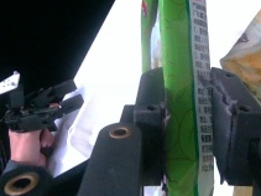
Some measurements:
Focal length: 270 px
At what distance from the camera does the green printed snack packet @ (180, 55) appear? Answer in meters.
0.087 metres

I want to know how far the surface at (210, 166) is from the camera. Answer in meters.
0.088 metres

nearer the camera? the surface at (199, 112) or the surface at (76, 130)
the surface at (199, 112)

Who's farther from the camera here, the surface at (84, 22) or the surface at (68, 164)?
the surface at (84, 22)

